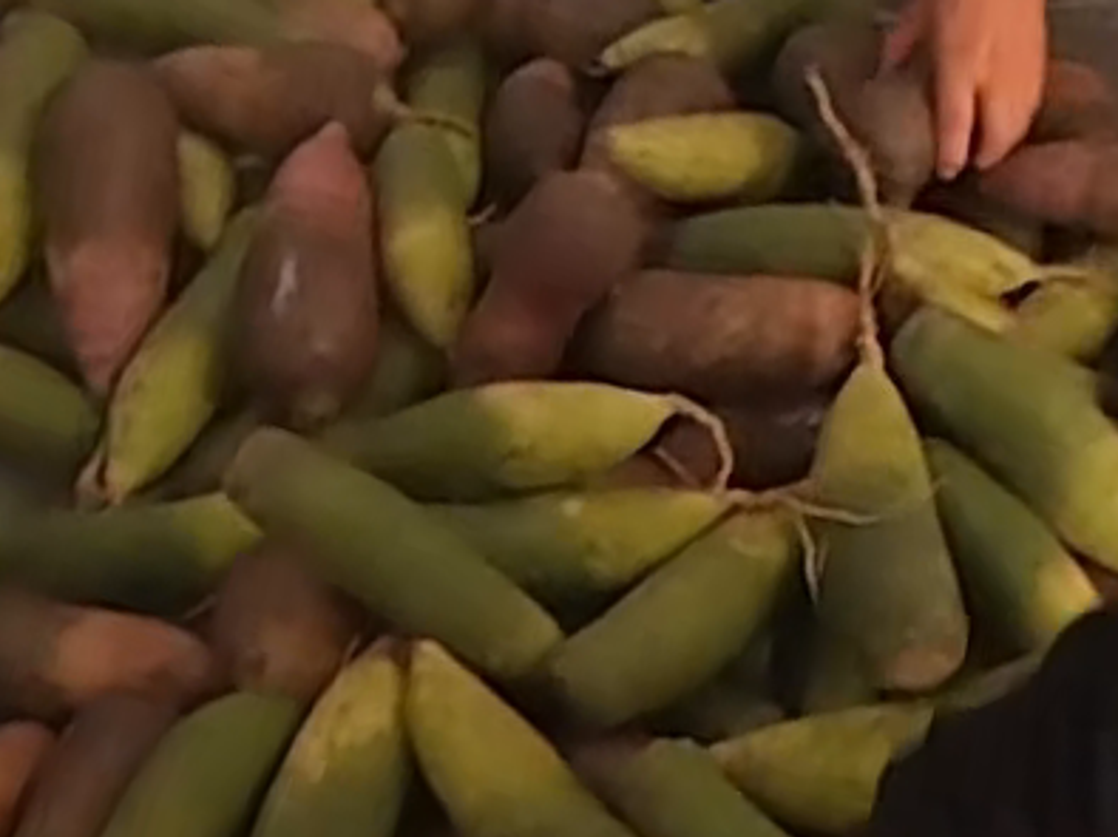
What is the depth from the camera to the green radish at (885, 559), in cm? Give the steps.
Edges: (853, 368), (937, 685)
Physical span across the line of sight ≈ 15.6 cm
Span in the image = √((937 − 853)² + (685 − 368)²) = 328 px
Focal length ≈ 1670 px
Depth = focal length × physical span ÷ span in the image = 1670 × 15.6 ÷ 328 = 79.4 cm
